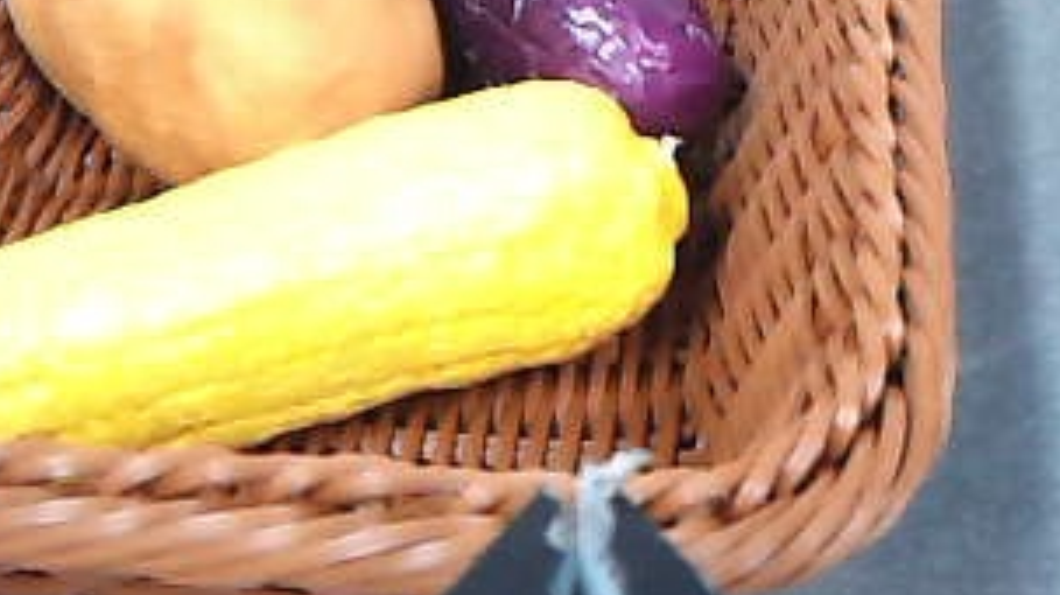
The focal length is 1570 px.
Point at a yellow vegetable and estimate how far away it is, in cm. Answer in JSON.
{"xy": [467, 239], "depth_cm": 22.7}
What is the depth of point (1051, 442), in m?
0.255
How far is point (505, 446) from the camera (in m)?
0.254
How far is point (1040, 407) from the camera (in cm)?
26.0
